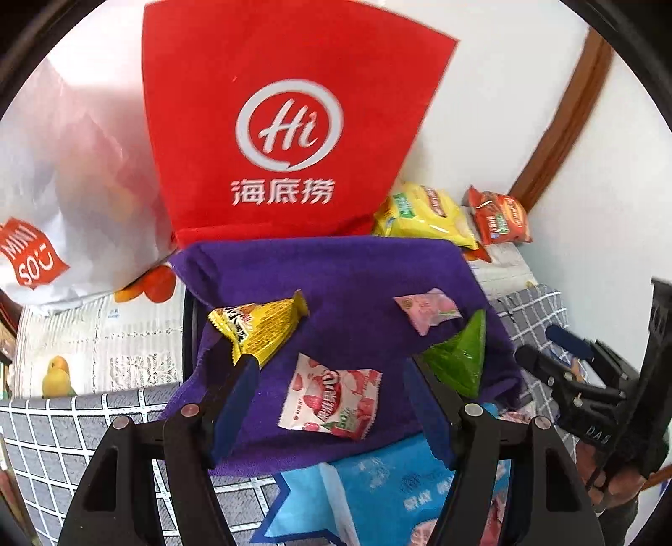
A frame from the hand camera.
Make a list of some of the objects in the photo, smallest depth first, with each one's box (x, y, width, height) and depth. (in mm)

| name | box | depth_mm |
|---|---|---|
| yellow snack bag | [208, 290, 101, 79] | 191 |
| pink snack packet | [278, 354, 104, 86] | 195 |
| green triangular snack packet | [422, 310, 64, 89] | 217 |
| pink snack packet | [394, 288, 68, 48] | 271 |
| purple towel | [165, 236, 357, 240] | 287 |
| yellow snack bag | [373, 182, 105, 68] | 332 |
| red snack bag | [467, 186, 65, 60] | 409 |

